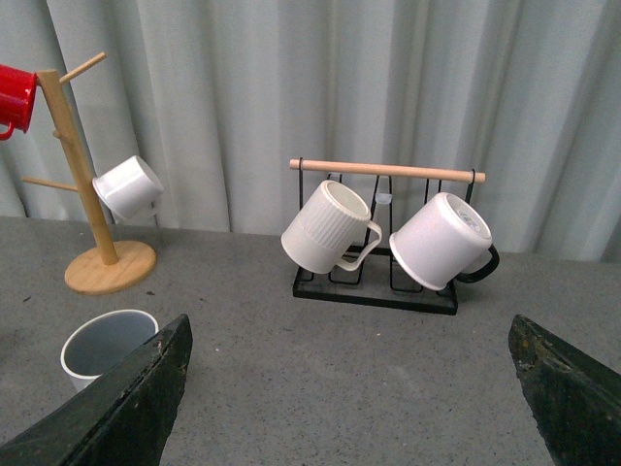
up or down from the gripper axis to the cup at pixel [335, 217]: down
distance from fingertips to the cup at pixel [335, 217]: 359 millimetres
